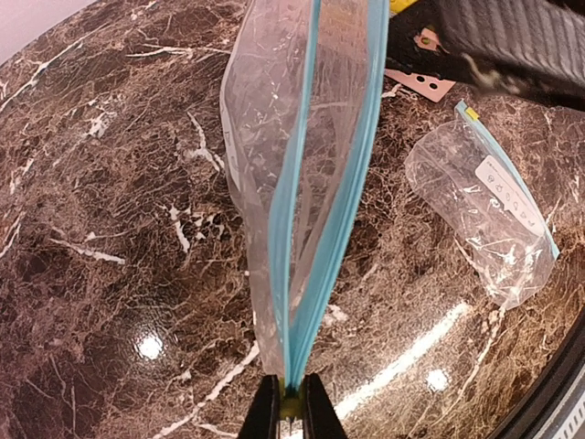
Checking: how far is the spot at pixel x=400, y=315 from my camera right now?
[a] 230 millimetres [b] 343 millimetres

[a]

Checking: how far is the spot at pixel x=367, y=265 from my camera right now?
[a] 2505 millimetres [b] 1146 millimetres [c] 524 millimetres [d] 240 millimetres

[d]

Checking: how far is the spot at pixel x=179, y=189 from my camera right now?
[a] 248 millimetres [b] 137 millimetres [c] 452 millimetres

[a]

Checking: how far is the spot at pixel x=28, y=165 from my camera right now?
[a] 247 millimetres [b] 139 millimetres

[a]

Checking: how far is the spot at pixel x=181, y=394 from my camera right now?
[a] 131 millimetres [b] 204 millimetres

[b]

Checking: how far is the spot at pixel x=438, y=161 from my camera right now?
[a] 270 millimetres [b] 390 millimetres [c] 816 millimetres [d] 564 millimetres

[a]

